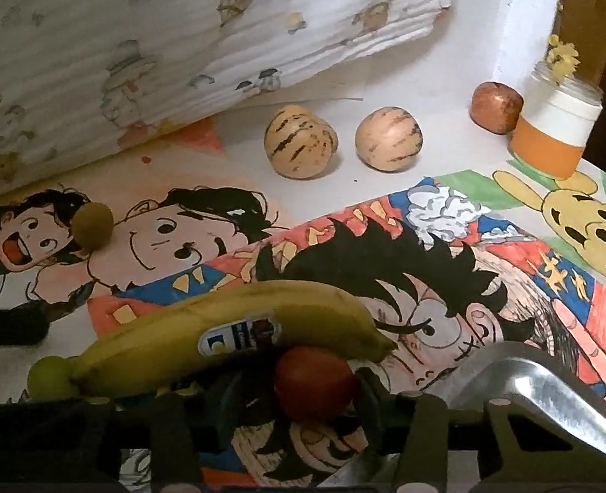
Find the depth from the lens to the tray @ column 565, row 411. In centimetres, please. The tray @ column 565, row 411 sits about 15.3 cm away.
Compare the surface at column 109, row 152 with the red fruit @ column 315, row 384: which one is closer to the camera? The closer one is the red fruit @ column 315, row 384.
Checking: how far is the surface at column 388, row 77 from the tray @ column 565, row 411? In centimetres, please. 34.3 cm
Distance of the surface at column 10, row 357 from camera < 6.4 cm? No.
